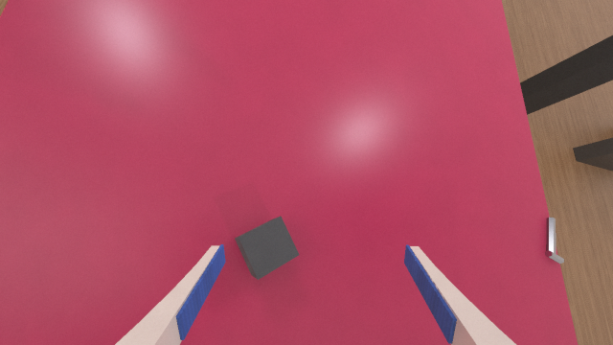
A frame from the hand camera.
Operator: What lateral offset separates the block from the gripper's fingertips?
Robot: 3.3 centimetres left
Operator: What lateral offset separates the hex key from the gripper's fingertips?
Robot: 31.4 centimetres right
Operator: What lateral offset separates the spot at pixel (512, 169) from the gripper's fingertips?
Robot: 27.9 centimetres right
Operator: What lateral offset separates the spot at pixel (62, 241) from the gripper's fingertips?
Robot: 16.5 centimetres left
Operator: What lateral offset separates the spot at pixel (211, 131) from the gripper's fingertips?
Robot: 8.9 centimetres left
Operator: Along the gripper's axis, how far is the spot at pixel (512, 169) ahead of the jaws?
Robot: 25.2 centimetres
Operator: How far away along the pointing direction is the hex key from the gripper fingertips?
Robot: 20.6 centimetres
Operator: How far should the fingers shift up or down, in the wrist frame, to be in line with the spot at pixel (211, 131)?
Robot: 3.8 centimetres up
